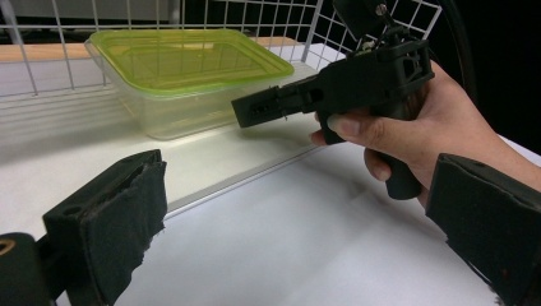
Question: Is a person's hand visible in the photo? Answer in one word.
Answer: Yes

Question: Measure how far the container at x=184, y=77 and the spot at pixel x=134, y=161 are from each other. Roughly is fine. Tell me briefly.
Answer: 0.24 meters or so.

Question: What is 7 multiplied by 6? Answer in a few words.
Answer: Forty-two

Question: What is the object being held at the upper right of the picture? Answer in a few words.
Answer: A black hand-held gripper-like device

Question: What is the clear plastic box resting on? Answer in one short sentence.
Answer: The clear plastic box is resting on a white surface inside a wire rack.

